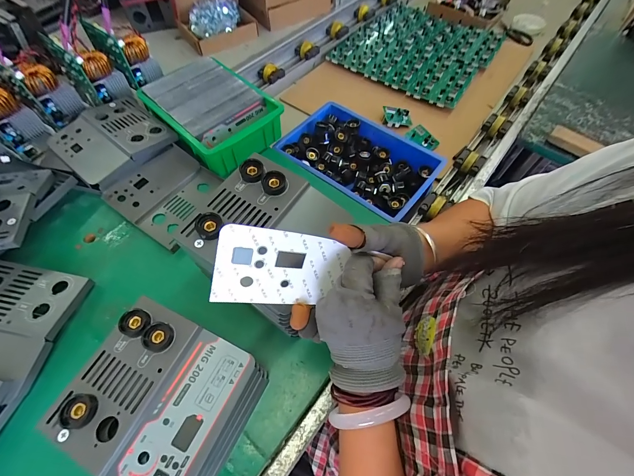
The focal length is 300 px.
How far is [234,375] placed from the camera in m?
0.333

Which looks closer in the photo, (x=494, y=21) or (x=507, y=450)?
(x=507, y=450)

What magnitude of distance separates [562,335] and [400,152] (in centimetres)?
50.3

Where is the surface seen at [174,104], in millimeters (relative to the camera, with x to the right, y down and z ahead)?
(-261, -245, 544)

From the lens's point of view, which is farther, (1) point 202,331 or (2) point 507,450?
(1) point 202,331

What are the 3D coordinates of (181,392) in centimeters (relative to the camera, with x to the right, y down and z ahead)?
(-14.5, 16.5, 31.8)

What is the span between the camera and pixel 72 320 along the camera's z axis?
1.390 feet

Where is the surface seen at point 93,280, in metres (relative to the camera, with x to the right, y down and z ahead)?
(-0.337, 0.064, 0.449)

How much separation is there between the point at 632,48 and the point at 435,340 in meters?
1.178

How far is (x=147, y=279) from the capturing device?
0.455m

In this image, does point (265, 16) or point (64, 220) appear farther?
point (265, 16)

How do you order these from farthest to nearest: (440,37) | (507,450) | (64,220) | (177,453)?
(440,37), (64,220), (177,453), (507,450)

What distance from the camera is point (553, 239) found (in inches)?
8.22

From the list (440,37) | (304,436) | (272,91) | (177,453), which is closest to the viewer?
(177,453)

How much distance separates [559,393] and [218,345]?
309 mm

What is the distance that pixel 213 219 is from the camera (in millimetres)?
347

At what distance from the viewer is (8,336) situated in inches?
15.09

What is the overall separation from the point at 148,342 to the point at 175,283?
0.468 feet

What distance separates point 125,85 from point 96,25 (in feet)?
0.341

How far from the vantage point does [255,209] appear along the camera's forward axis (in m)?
0.365

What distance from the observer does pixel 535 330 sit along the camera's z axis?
8.52 inches

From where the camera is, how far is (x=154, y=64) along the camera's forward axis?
2.037 feet
